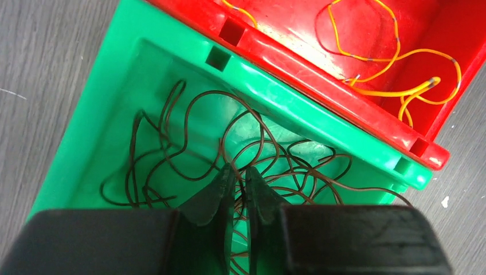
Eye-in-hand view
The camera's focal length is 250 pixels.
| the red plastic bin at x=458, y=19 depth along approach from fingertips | 0.075 meters. |
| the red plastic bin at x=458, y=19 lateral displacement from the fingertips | 0.139 meters right. |
